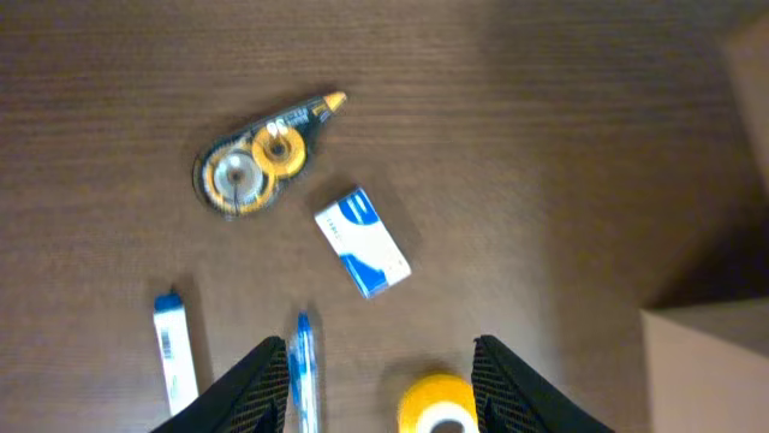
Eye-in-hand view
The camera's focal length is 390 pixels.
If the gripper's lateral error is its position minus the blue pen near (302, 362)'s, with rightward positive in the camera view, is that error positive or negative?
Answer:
positive
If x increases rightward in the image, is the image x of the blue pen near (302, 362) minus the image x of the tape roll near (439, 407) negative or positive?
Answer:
negative
